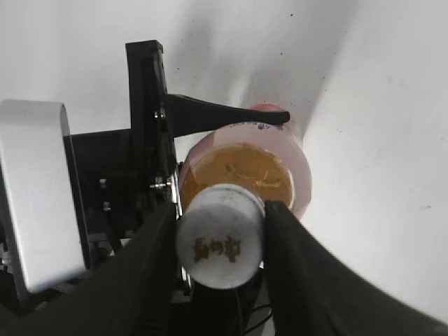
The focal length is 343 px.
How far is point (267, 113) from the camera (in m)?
0.185
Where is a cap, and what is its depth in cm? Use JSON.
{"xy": [220, 241], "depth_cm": 9.9}
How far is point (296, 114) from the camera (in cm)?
30.3
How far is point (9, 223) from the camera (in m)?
0.116
